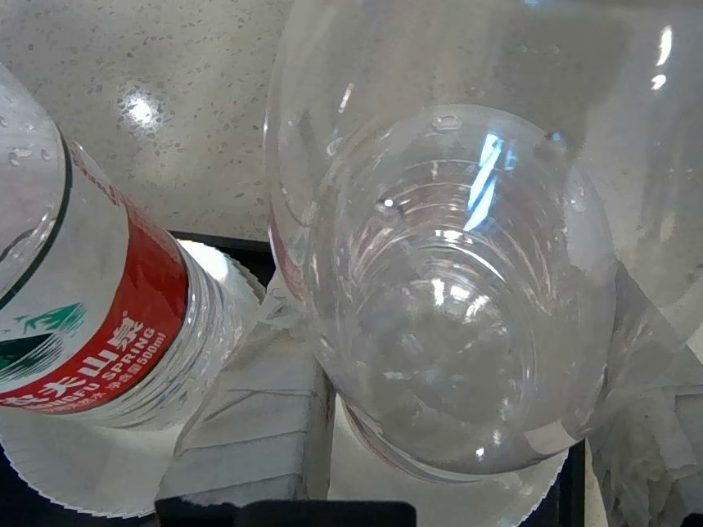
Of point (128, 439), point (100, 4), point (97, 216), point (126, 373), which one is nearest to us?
point (97, 216)

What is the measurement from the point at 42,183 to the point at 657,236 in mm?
220

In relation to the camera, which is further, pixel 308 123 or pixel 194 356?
pixel 308 123

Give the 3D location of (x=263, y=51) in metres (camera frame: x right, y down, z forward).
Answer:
(-0.045, -0.108, 0.277)

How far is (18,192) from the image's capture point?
103mm

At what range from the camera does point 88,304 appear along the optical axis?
0.404ft

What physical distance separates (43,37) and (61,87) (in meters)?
0.038

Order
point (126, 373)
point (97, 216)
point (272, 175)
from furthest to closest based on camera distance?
point (272, 175) → point (126, 373) → point (97, 216)

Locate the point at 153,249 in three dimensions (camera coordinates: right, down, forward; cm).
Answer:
(-5.3, -0.4, 14.7)

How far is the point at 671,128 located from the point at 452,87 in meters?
0.106

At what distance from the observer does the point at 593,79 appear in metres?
0.254

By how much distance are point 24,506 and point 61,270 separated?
0.127 meters

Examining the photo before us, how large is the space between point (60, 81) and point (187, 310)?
0.183m

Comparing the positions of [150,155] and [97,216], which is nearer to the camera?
[97,216]

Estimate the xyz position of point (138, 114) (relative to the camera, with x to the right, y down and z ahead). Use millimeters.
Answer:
(-102, -72, 267)

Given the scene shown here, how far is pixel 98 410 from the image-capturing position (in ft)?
0.516

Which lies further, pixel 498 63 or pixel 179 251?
pixel 498 63

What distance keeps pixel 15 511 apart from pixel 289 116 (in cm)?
18.9

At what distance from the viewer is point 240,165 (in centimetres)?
25.0

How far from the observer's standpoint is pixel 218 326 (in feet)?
0.609

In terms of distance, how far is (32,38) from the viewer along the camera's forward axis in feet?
0.962

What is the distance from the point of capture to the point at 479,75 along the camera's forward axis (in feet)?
0.857

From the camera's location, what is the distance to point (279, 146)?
0.249m
